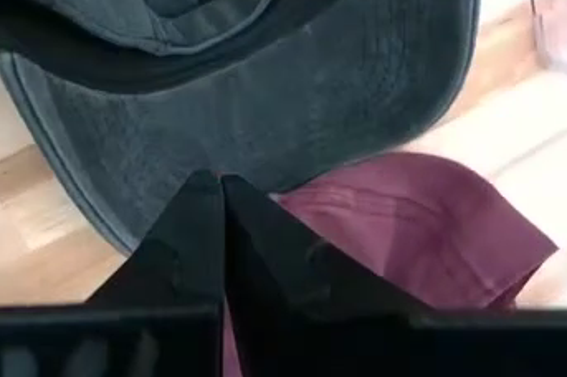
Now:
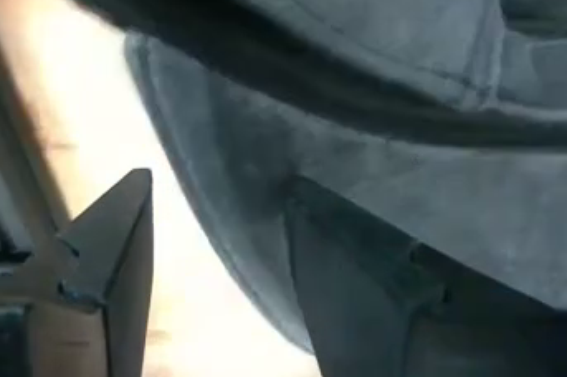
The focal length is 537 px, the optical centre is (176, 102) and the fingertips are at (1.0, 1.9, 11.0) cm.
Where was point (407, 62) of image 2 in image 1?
[130, 35]
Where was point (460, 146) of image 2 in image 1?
[165, 86]
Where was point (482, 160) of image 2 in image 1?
[176, 91]
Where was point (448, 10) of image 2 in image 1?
[135, 9]
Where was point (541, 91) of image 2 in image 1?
[184, 39]
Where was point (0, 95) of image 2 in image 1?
out of view
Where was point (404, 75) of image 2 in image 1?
[132, 41]
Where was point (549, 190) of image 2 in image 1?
[211, 96]
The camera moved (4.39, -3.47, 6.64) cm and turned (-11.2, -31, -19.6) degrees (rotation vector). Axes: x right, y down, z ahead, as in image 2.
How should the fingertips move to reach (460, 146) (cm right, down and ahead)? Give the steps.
Same point in image 1: (165, 86)
Lens distortion: small
Corrected for the turn = (165, 86) rotated by (11.2, 31, 19.6) degrees = (511, 21)
Shift in y = 21 - 146 = -125 px
Pixels from centre = 21 - 102 = -81 px
Depth = (focal length * move down - pixels from centre * move ahead) / shift = (537 * (-3.47) - (-81) * 6.64) / (-125) = (-1863.39 - (-537.84)) / (-125) = -1325.55 / (-125) = 10.6 cm
Right of the camera = (x - centre x) * depth / focal length = (460 - 176) * 10.6 / 537 = 5.6 cm
Down from the camera = (y - centre y) * depth / focal length = (146 - 102) * 10.6 / 537 = 0.9 cm
Offset = (right, down, depth) - fingertips = (5.6, 0.9, 10.6) - (1.0, 1.9, 11.0) = (4.6, -1.0, -0.4) cm
Between the fingers? maybe
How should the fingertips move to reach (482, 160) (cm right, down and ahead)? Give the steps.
Same point in image 1: (176, 91)
Lens distortion: small
Corrected for the turn = (176, 91) rotated by (11.2, 31, 19.6) degrees = (523, 31)
Shift in y = 31 - 160 = -129 px
Pixels from centre = 31 - 102 = -71 px
Depth = (focal length * move down - pixels from centre * move ahead) / shift = (537 * (-3.47) - (-71) * 6.64) / (-129) = (-1863.39 - (-471.44)) / (-129) = -1391.95 / (-129) = 10.8 cm
Right of the camera = (x - centre x) * depth / focal length = (482 - 176) * 10.8 / 537 = 6.2 cm
Down from the camera = (y - centre y) * depth / focal length = (160 - 102) * 10.8 / 537 = 1.2 cm
Offset = (right, down, depth) - fingertips = (6.2, 1.2, 10.8) - (1.0, 1.9, 11.0) = (5.2, -0.7, -0.2) cm
Between the fingers? no
